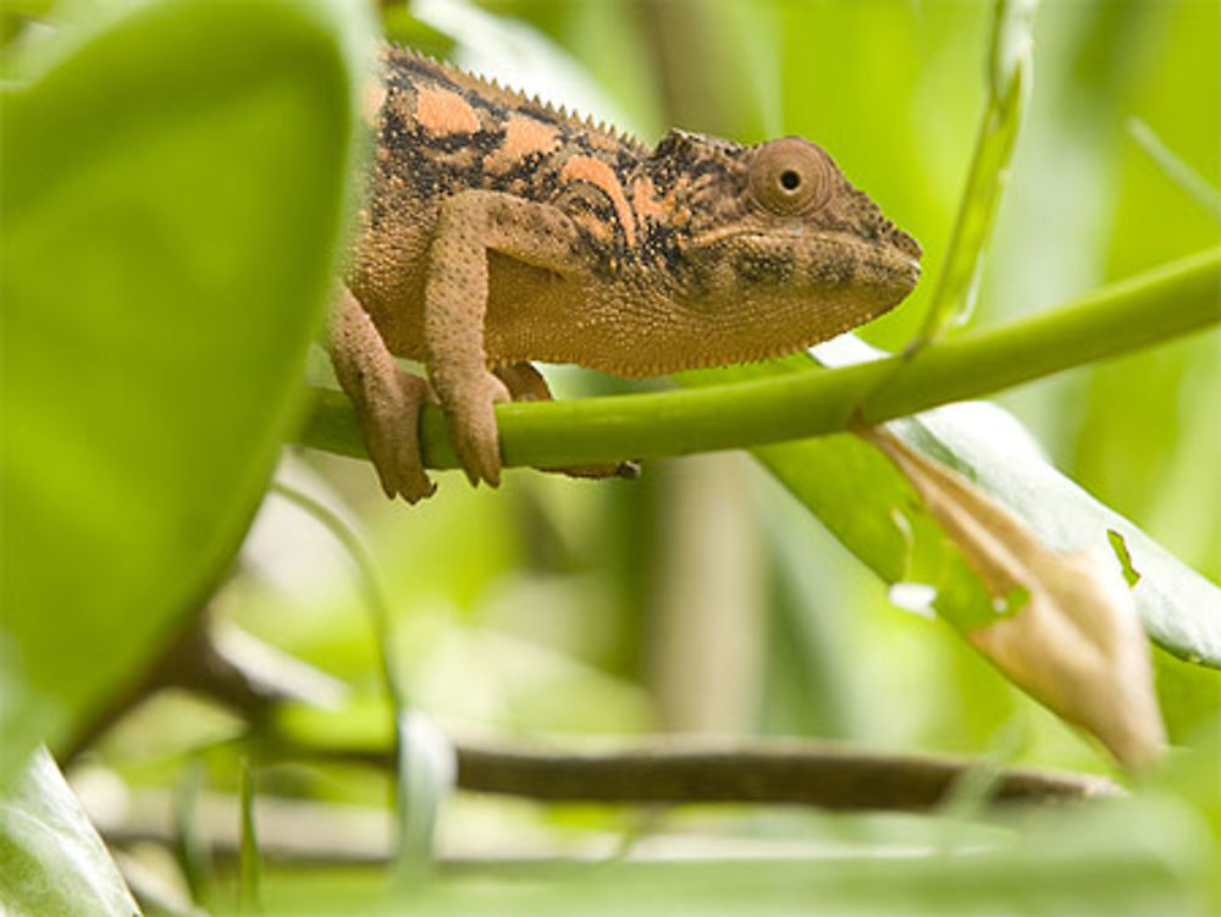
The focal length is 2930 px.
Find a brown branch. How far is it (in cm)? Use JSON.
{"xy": [626, 768], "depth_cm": 50.1}
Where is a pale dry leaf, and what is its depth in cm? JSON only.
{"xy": [1047, 612], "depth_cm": 34.5}
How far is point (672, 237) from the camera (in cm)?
46.6
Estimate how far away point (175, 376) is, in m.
0.262
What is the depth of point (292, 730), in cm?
54.5
